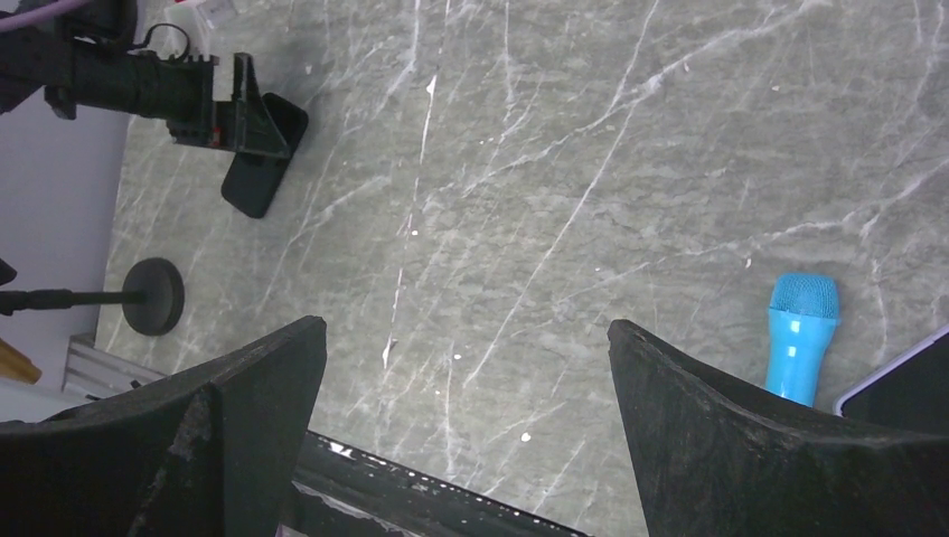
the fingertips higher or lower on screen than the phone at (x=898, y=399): higher
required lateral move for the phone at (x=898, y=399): right
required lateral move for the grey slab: right
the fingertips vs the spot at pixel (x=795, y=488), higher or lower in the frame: higher
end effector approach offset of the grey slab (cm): 29.4
